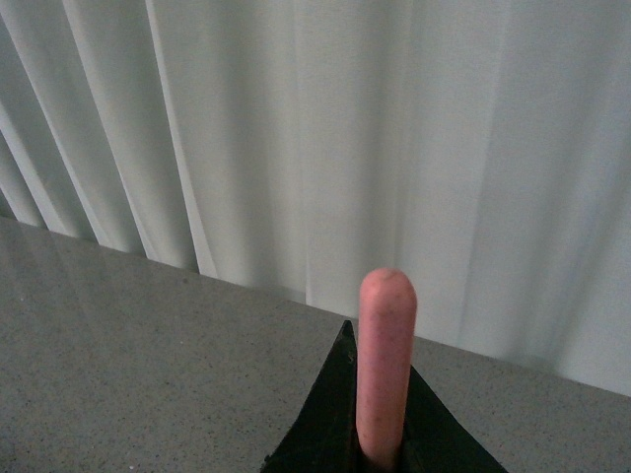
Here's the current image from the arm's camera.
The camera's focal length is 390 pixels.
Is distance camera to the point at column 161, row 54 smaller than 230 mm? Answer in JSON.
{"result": false}
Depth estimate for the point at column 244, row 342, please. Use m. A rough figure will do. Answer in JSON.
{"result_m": 0.54}
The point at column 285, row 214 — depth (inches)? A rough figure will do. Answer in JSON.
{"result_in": 22}
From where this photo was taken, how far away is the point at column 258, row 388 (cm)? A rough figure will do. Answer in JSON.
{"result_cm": 47}
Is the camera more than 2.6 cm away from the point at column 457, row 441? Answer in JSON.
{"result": true}
